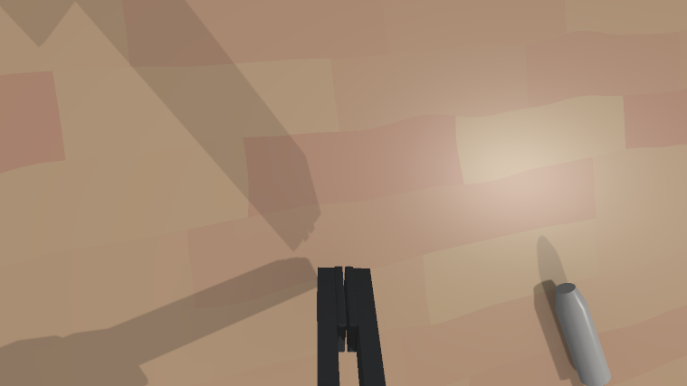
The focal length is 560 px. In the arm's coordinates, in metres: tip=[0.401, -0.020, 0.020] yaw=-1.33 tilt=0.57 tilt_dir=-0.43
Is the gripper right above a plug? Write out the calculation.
Plug: pixel (581, 336)
Going straight down, the gripper lands at: (329, 271)
Error right in the image ~ 0.092 m
Error up in the image ~ -0.027 m
Image right, in the arm's axes = (cos(yaw), sin(yaw)) = (cos(-1.33), sin(-1.33)) = (0.238, -0.971)
Image up, in the arm's axes = (-sin(yaw), cos(yaw)) = (0.971, 0.238)
Move = error right * image right + error up * image up = 0.092 * (0.238, -0.971) + (-0.027) * (0.971, 0.238) = (-0.004, -0.096) m
New position = tip + move = (0.401, -0.020) + (-0.004, -0.096) = (0.397, -0.116) m
Distance to move = sqrt((-0.004)**2 + (-0.096)**2) = 0.096 m
Lined up (within 0.02 m)? 0.096 >= 0.02, so no
